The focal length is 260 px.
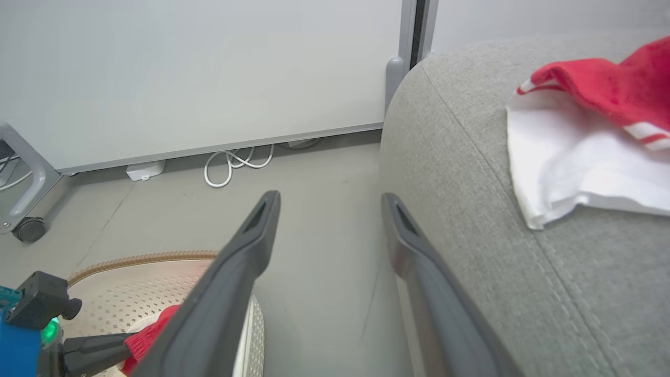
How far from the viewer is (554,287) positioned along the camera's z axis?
113 mm

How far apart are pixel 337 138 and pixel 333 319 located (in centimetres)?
51.3

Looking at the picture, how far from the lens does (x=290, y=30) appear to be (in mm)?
504

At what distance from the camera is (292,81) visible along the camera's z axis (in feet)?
1.89

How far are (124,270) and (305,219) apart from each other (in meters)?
0.33

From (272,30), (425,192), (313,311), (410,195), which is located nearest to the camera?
(425,192)

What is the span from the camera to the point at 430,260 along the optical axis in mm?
71

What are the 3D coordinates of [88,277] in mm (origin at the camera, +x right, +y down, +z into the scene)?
(-345, 129, 345)

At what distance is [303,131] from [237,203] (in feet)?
0.82

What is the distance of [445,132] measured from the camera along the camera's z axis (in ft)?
0.70

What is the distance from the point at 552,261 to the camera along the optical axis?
0.388 ft

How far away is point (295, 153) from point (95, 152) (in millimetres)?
522

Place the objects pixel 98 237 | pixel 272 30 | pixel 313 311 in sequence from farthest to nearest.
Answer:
pixel 98 237, pixel 272 30, pixel 313 311

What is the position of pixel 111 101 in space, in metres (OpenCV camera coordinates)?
(-0.502, -0.193, 0.560)

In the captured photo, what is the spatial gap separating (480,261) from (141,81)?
27.23 inches

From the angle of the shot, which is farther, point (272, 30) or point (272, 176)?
point (272, 176)

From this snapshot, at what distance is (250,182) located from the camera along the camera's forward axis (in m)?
0.68

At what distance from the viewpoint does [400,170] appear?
28.4 cm

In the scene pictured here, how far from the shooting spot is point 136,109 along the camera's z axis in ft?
1.90

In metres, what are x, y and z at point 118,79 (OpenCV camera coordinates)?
(-0.460, -0.229, 0.529)

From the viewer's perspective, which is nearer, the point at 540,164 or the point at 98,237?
the point at 540,164

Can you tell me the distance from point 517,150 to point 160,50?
628 mm
